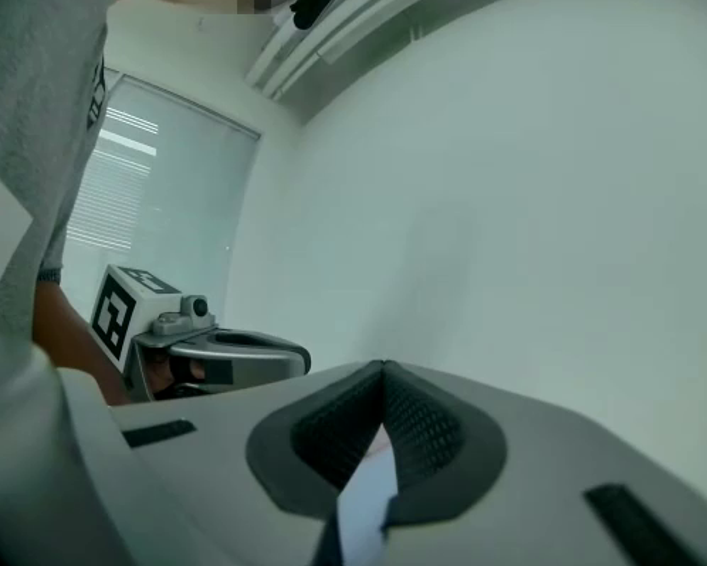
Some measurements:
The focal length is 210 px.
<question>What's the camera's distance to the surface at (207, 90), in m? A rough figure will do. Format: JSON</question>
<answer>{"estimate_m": 0.93}</answer>
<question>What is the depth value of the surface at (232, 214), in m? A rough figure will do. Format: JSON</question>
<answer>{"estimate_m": 1.23}</answer>
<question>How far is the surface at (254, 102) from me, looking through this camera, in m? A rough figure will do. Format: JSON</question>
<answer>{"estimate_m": 1.15}</answer>
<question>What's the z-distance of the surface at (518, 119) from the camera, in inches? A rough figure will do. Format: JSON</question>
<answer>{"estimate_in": 15}</answer>
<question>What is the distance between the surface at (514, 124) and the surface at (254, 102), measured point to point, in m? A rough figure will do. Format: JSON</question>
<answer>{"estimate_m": 1.62}</answer>
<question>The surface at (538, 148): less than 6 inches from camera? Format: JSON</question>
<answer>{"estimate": false}</answer>
